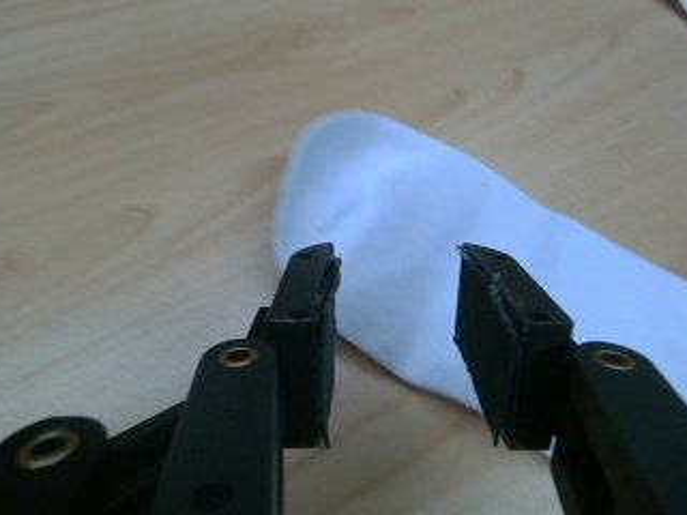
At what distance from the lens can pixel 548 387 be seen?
0.070 m

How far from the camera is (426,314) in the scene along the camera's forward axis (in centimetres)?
14.3

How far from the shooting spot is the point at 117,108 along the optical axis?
0.180 metres

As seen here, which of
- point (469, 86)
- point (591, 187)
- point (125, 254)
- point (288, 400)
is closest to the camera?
point (288, 400)

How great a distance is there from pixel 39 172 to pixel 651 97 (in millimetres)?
252

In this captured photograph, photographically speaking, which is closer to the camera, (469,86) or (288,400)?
(288,400)

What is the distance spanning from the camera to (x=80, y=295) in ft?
0.471

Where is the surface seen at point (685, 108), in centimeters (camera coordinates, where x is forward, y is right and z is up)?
(20.4, 15.3, 6.7)

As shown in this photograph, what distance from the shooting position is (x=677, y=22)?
0.235m

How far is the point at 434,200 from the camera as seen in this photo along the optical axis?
16.2 centimetres

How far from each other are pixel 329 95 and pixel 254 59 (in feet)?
0.123

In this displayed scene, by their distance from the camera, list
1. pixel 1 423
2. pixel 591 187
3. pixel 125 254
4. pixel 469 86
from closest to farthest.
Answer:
1. pixel 1 423
2. pixel 125 254
3. pixel 591 187
4. pixel 469 86

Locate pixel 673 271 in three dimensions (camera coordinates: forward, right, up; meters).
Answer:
(0.162, 0.117, -0.005)

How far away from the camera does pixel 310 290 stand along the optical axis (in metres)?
0.082

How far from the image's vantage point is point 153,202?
0.529 feet

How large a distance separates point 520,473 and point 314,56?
17.6cm

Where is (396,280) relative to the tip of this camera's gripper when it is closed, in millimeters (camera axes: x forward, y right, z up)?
(34, 5, 0)

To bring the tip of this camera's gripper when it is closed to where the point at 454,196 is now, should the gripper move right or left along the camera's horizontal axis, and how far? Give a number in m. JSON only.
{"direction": "right", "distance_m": 0.027}

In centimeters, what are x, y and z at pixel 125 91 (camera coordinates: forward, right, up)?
(18.4, -8.6, 6.6)

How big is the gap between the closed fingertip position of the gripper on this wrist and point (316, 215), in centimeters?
5.4

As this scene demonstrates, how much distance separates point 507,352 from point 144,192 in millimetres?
136

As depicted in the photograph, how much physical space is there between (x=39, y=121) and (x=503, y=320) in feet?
0.595

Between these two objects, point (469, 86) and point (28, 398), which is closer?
point (28, 398)

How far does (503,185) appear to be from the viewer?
17.2 centimetres

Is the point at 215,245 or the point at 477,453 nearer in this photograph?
the point at 477,453

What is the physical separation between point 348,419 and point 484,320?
0.064 m

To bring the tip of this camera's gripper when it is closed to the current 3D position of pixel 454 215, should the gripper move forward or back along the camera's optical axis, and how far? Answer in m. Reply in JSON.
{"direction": "forward", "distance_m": 0.047}
